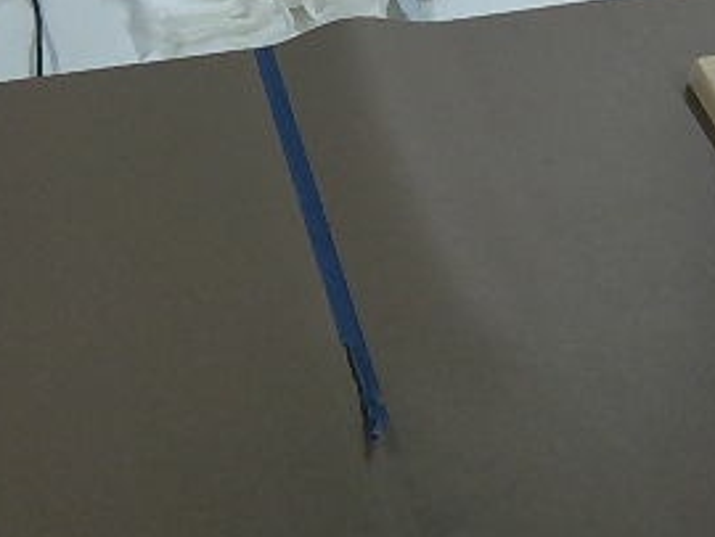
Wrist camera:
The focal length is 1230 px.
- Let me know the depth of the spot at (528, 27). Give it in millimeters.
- 665 mm.
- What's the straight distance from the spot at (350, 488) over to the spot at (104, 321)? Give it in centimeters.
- 13.0 cm.
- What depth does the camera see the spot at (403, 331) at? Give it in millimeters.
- 532 mm.
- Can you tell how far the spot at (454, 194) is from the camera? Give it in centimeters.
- 58.3 cm.
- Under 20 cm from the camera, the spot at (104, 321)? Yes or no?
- No.
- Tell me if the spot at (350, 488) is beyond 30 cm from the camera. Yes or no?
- Yes.
